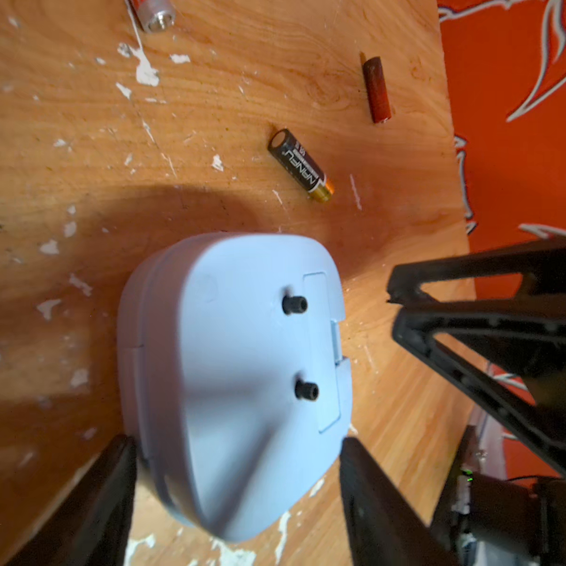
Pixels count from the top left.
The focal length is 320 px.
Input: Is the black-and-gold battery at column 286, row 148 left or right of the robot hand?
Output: right
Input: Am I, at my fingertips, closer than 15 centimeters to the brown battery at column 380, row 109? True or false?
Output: false
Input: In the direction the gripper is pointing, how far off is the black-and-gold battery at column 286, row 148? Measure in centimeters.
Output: 11.6 centimeters
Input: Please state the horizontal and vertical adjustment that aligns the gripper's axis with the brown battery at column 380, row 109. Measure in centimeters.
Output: right 11.6 centimeters, up 8.3 centimeters
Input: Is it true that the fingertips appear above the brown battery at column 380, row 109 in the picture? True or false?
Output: false
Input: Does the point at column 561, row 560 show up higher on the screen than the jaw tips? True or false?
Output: false
